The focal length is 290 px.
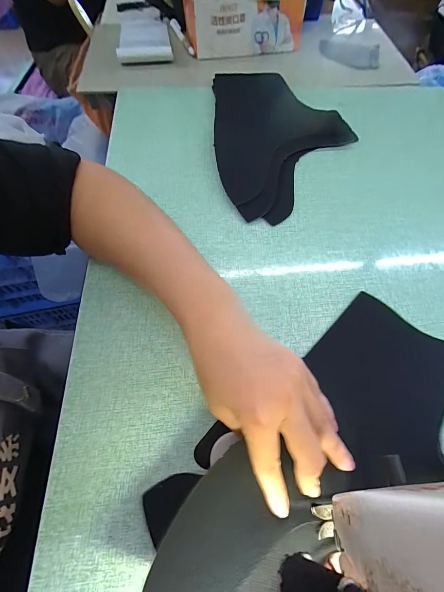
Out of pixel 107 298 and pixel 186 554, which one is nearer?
pixel 186 554

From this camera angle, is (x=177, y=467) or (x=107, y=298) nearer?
(x=177, y=467)

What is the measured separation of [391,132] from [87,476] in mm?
605

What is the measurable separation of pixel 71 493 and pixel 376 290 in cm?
31.4

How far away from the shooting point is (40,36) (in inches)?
34.42

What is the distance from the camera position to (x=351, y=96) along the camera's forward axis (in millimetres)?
456

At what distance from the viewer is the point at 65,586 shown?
174 mm

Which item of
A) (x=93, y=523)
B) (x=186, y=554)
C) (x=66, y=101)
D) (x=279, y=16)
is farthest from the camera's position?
(x=66, y=101)

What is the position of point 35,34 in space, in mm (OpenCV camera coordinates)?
(-490, -686, 886)

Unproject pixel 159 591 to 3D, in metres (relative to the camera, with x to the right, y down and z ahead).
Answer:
(-0.033, 0.159, 0.142)

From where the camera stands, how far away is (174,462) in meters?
0.21

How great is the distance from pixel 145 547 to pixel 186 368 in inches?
5.00

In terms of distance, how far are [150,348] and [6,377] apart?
124mm

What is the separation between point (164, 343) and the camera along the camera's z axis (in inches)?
10.32

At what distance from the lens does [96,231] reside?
0.851ft

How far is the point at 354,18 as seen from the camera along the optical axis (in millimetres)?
654

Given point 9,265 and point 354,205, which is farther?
point 9,265

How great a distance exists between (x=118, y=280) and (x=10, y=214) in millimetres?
97

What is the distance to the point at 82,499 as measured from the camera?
0.20 metres

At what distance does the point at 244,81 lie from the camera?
1.713 ft

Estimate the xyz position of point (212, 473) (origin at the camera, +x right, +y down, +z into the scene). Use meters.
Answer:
(-0.006, 0.117, 0.178)

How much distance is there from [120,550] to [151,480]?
0.146 feet

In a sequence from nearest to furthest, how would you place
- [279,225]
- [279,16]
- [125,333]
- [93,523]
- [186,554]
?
[186,554] < [93,523] < [125,333] < [279,225] < [279,16]
